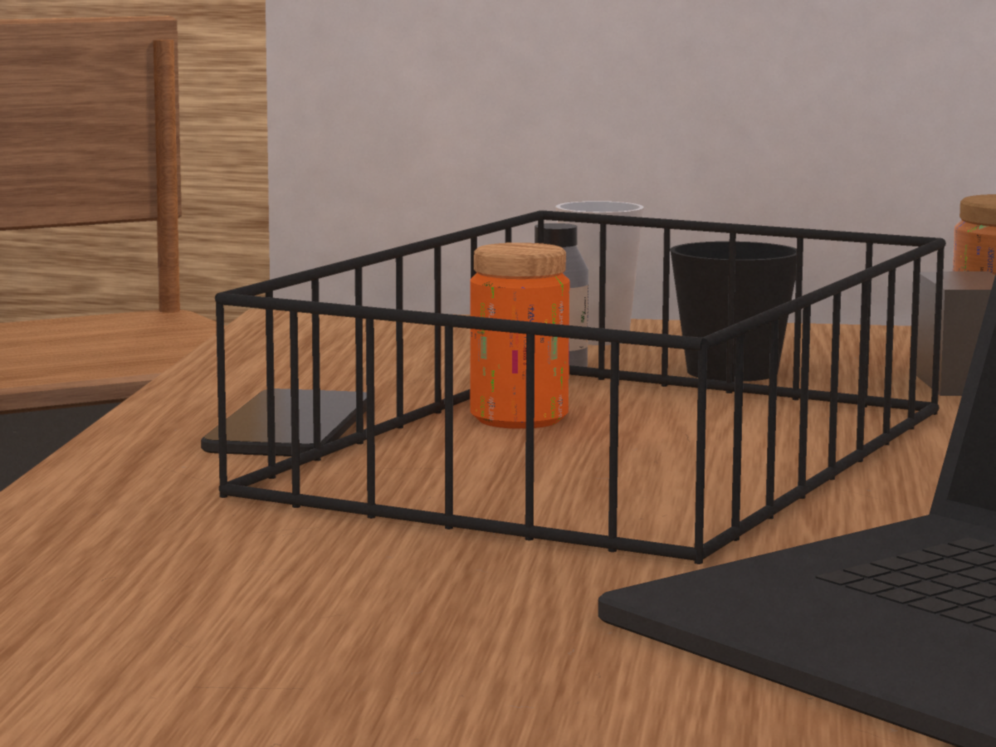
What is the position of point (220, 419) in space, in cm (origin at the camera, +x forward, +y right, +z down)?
(130.6, -15.3, 2.5)

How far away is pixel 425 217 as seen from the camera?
201.5 cm

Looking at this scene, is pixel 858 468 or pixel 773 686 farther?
pixel 858 468

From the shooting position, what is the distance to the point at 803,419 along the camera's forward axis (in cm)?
130.8

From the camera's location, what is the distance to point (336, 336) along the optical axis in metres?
1.798

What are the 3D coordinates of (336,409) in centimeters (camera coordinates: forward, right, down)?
(150.3, -10.2, 2.3)

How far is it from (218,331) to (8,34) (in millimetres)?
1819

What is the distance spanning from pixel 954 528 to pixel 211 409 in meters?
0.536

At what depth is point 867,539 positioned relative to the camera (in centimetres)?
119.0

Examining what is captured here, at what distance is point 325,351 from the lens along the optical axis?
5.704ft

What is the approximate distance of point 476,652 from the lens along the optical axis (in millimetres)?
1047

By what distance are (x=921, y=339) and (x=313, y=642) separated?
70.5 centimetres

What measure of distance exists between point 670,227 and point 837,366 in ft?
0.905

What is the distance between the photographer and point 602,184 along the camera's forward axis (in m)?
1.990

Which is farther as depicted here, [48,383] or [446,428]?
[48,383]

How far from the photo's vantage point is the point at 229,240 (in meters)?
4.963

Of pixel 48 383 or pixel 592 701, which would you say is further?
pixel 48 383
